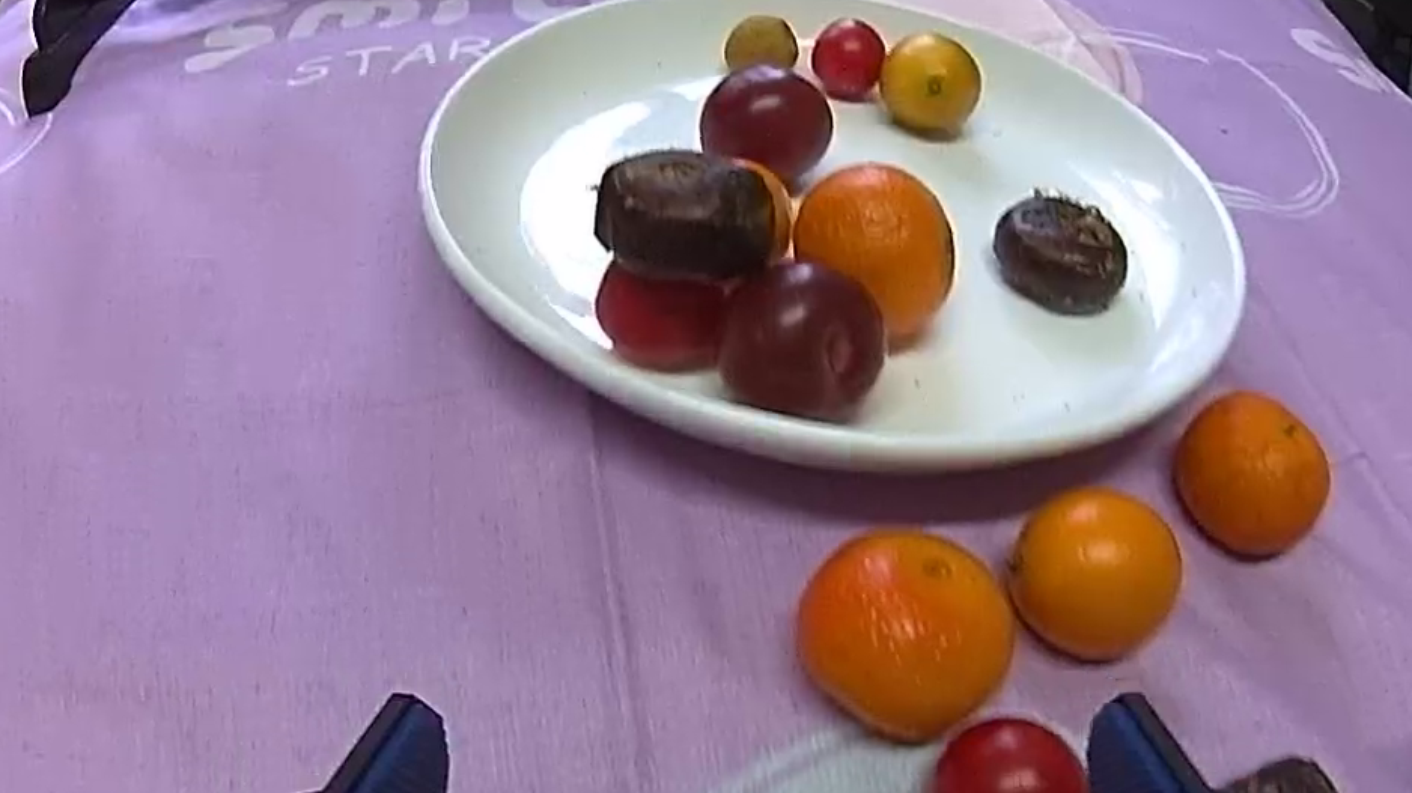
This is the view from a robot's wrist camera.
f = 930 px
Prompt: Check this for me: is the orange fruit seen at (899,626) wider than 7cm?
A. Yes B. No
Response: B

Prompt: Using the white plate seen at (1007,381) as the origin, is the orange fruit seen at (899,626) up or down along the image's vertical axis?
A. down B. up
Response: A

